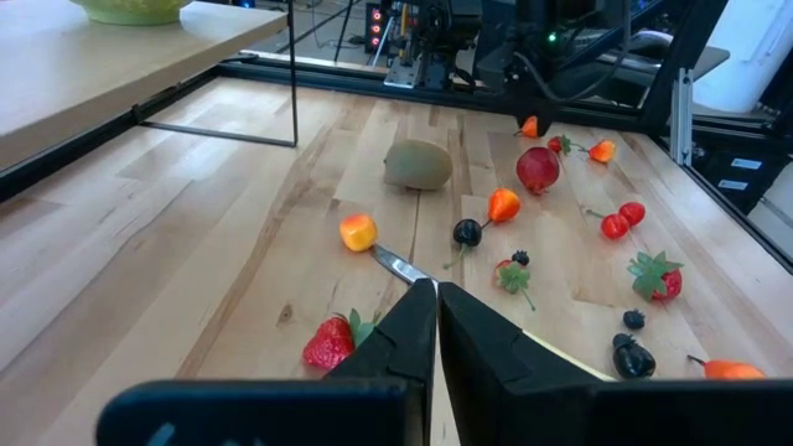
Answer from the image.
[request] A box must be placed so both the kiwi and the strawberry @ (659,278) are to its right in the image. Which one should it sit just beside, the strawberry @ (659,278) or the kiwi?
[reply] the kiwi
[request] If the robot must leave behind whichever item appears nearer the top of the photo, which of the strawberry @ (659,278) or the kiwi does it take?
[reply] the strawberry
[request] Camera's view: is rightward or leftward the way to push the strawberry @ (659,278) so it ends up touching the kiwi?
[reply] leftward
